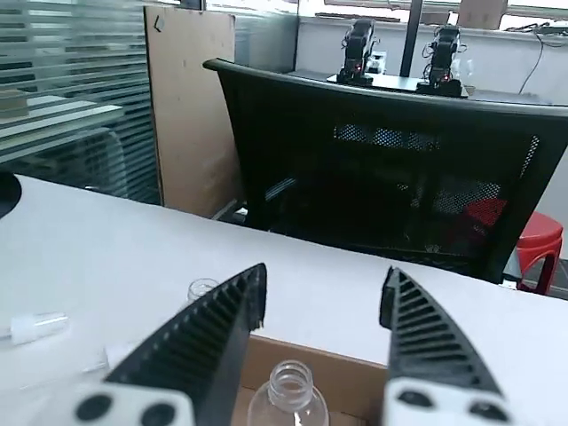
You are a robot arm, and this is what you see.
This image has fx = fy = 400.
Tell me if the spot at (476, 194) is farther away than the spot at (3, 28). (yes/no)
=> no
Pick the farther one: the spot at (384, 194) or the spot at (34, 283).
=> the spot at (384, 194)
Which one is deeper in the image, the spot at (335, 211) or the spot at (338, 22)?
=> the spot at (338, 22)
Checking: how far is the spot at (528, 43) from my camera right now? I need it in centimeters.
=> approx. 201.8 cm
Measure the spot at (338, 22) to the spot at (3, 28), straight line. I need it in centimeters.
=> approx. 180.7 cm
